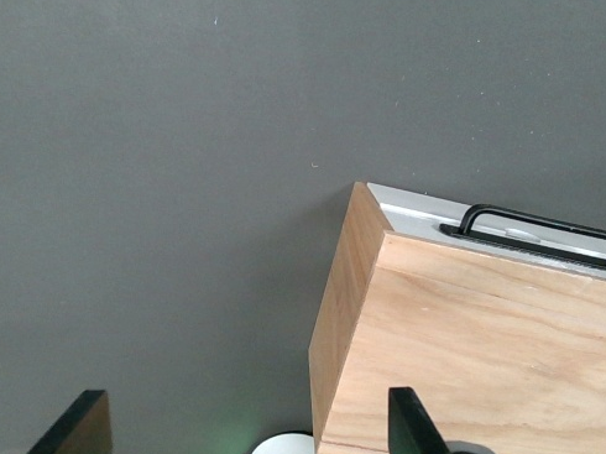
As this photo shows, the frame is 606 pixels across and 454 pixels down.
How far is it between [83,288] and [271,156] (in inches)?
12.57

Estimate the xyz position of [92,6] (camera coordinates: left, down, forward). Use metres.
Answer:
(0.243, -0.253, 0.542)

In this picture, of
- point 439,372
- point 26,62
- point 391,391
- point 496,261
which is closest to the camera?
point 391,391

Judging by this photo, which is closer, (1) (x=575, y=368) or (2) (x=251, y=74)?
(1) (x=575, y=368)

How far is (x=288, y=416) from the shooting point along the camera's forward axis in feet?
2.354

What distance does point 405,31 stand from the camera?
561 mm

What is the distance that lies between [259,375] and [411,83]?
44.8 centimetres

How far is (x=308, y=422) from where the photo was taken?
2.367 feet

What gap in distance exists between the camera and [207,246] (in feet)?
2.077

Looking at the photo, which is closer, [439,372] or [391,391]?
[391,391]

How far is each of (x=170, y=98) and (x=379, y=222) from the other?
304 mm

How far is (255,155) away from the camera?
0.599 m

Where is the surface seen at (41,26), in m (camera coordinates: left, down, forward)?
(0.305, -0.234, 0.546)

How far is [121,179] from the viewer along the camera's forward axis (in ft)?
1.977

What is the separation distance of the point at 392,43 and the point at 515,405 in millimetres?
412

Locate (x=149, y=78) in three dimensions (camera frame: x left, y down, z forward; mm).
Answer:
(184, -177, 567)

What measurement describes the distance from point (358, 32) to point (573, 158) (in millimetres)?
310

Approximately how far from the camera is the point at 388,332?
17.51 inches

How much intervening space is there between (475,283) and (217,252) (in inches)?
13.30

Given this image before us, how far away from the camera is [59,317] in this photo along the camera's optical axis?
65.8 cm

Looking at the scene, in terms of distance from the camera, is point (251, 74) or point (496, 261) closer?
point (496, 261)

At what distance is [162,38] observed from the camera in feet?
1.822

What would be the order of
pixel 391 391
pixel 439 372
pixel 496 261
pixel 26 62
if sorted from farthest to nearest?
pixel 26 62 → pixel 439 372 → pixel 496 261 → pixel 391 391
